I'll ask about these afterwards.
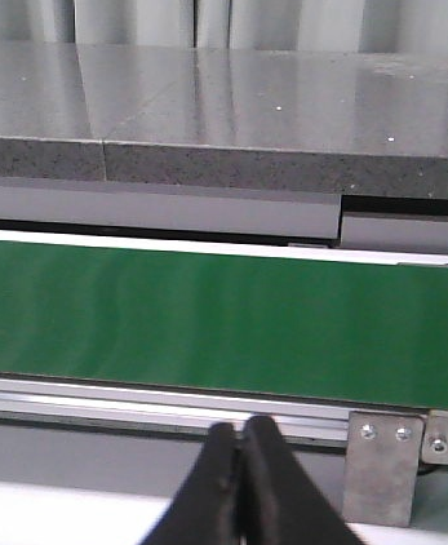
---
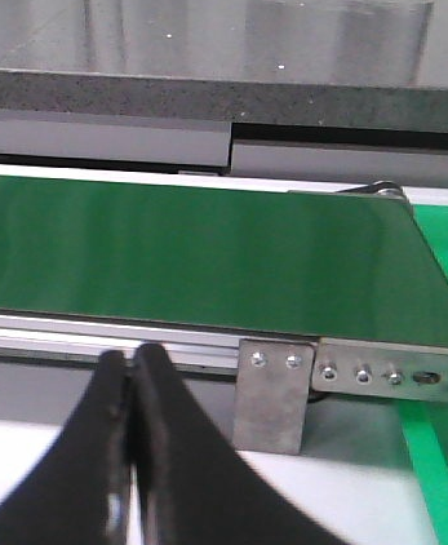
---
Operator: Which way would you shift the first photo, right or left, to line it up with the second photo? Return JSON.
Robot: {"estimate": "left"}
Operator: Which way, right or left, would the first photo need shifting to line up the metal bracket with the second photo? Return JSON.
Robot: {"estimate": "left"}
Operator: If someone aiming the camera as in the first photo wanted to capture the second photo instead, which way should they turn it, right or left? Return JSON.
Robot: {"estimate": "right"}
